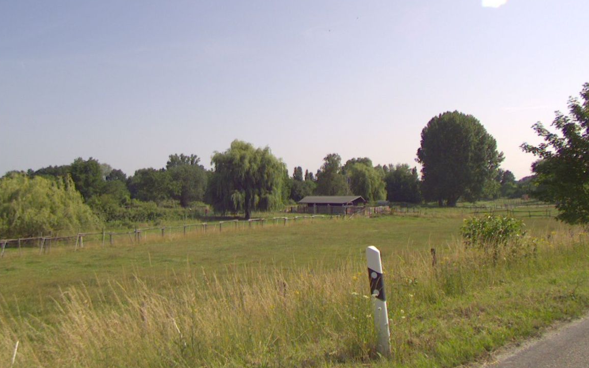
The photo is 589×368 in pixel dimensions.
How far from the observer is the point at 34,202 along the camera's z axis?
41634 mm

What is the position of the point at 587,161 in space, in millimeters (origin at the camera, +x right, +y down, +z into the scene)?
(12378, -928, 23677)

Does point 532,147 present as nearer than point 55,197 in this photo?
Yes

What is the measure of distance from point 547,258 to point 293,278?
10.7 meters

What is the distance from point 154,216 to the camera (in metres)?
71.0

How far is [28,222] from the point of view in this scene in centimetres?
3935

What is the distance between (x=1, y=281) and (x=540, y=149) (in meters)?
24.9

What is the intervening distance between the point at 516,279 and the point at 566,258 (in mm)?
3420

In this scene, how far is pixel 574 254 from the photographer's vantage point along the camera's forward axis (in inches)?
533

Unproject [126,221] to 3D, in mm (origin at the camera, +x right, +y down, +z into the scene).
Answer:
(-21901, 4693, 63121)

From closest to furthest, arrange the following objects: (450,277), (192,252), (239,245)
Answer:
(450,277) → (192,252) → (239,245)

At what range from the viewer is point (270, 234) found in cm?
4942

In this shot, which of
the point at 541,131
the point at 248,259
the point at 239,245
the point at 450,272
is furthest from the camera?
the point at 239,245

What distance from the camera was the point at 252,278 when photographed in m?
20.1

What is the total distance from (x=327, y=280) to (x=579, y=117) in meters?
13.0

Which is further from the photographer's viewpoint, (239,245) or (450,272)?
(239,245)

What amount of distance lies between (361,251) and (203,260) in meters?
10.6

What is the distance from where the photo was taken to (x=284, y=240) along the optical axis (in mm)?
41799

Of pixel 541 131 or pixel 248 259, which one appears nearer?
pixel 541 131

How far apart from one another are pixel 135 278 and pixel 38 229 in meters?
24.3

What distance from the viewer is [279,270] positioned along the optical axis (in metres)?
24.3

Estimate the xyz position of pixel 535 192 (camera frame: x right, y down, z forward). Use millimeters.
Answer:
(10625, 352, 24436)

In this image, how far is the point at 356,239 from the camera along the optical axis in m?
43.6
